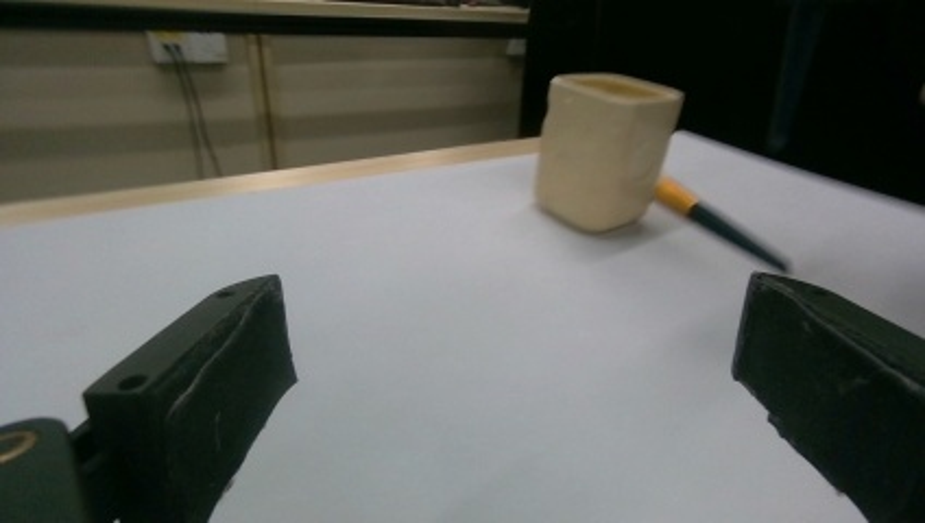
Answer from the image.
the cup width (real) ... 98 mm
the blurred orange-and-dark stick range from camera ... 407 mm
